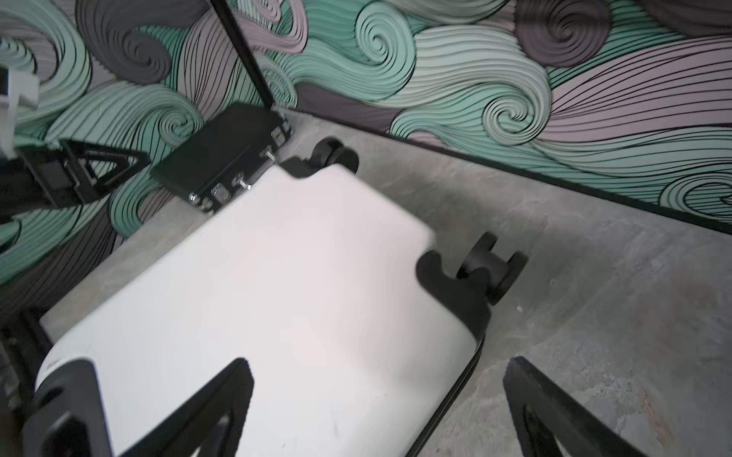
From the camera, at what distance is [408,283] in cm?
22.0

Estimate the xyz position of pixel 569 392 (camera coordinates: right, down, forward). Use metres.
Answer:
(0.253, 0.200, 0.331)

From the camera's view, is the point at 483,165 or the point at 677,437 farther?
the point at 483,165

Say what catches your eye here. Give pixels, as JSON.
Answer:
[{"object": "thin zipper band", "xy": [458, 382]}]

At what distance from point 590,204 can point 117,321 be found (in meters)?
0.695

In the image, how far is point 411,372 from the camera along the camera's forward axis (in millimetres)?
187

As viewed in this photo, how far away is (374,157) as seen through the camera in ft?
2.042

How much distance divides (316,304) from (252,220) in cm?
12.6

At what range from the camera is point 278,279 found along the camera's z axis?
0.790 ft

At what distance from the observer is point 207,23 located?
667mm

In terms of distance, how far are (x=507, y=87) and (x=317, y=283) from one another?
0.456 m

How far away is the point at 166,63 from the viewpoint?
621 millimetres

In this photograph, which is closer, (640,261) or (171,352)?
(171,352)

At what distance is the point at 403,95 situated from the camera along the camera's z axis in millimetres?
577

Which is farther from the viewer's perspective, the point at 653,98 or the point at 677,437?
the point at 653,98

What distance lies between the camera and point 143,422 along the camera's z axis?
0.641 ft

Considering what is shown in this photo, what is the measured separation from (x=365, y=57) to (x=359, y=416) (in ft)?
1.997

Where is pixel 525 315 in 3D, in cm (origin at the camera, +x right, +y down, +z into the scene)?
(22.9, 12.5, 38.6)
